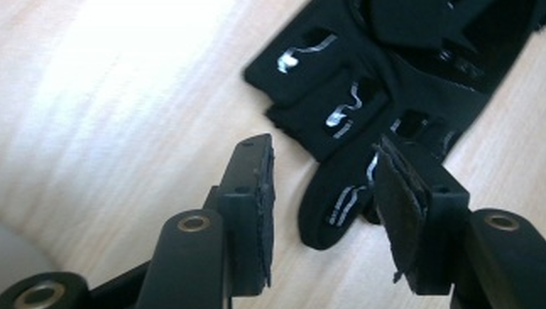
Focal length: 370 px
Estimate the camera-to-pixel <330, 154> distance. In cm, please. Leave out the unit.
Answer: 15.6
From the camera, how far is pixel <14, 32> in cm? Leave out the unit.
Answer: 16.7
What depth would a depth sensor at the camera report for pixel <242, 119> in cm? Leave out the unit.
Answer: 16.8
